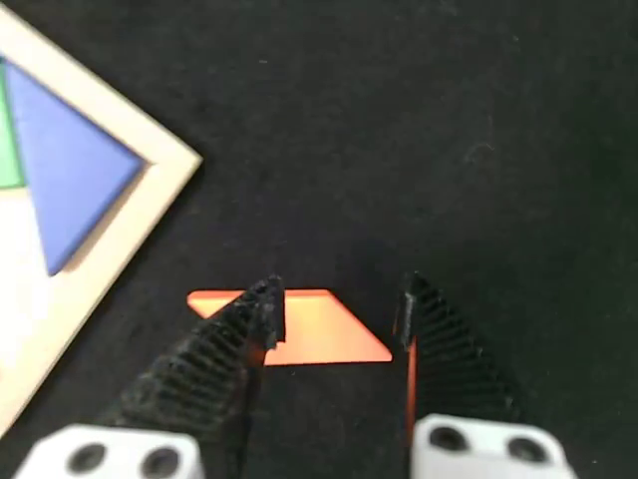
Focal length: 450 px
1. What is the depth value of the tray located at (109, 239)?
0.149 metres.
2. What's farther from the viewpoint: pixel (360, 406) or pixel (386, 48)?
Pixel (360, 406).
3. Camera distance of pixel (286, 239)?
0.157 metres.
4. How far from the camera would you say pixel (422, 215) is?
0.161 metres.
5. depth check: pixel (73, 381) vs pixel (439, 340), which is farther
Pixel (73, 381).
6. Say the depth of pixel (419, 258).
0.164 metres.
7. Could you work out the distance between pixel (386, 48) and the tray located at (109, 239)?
0.110 metres.
